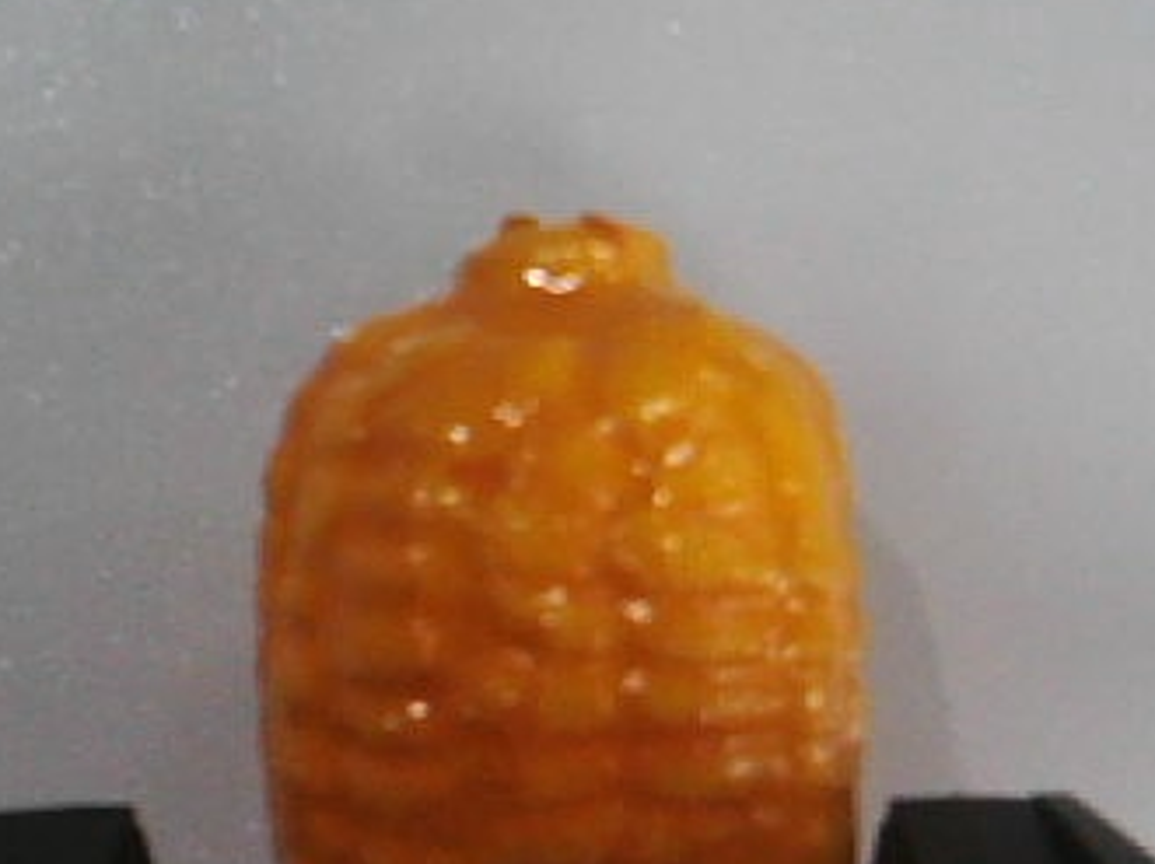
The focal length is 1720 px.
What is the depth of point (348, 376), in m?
0.115
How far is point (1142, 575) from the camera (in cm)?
14.9
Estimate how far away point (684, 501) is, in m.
0.108
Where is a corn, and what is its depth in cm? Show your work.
Position in the image: (565, 659)
Edge pixels: (271, 783), (852, 783)
Size in the image = 852 - 271 = 581 px
Actual size: about 3.8 cm
Depth = focal length * actual size / size in the image = 1720 * 3.8 / 581 = 11.2 cm
